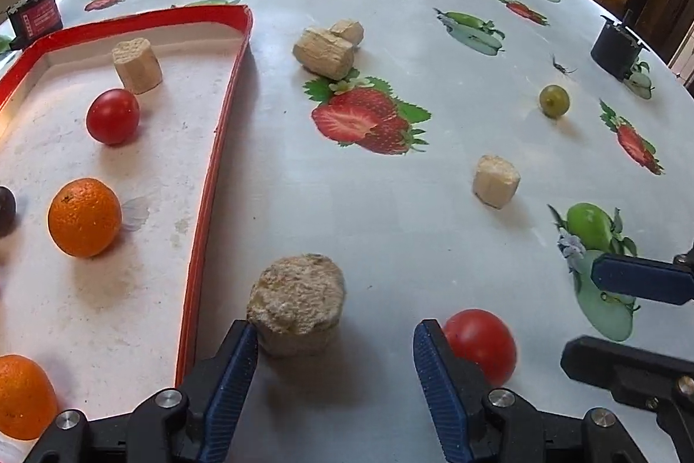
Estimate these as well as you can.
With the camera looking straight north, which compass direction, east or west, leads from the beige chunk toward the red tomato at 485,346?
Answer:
East
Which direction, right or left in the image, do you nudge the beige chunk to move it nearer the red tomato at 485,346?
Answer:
Right
